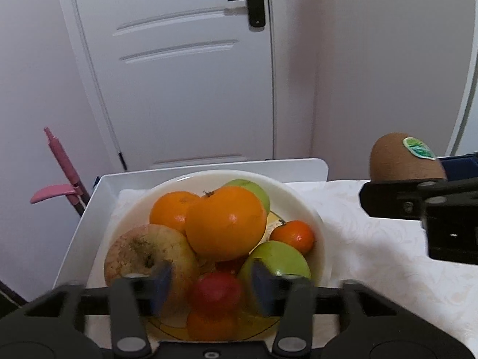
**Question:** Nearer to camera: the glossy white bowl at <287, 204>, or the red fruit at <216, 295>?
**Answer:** red fruit

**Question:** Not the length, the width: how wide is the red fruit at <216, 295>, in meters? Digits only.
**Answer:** 0.034

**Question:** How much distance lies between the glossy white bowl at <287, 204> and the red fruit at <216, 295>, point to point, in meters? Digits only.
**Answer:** 0.134

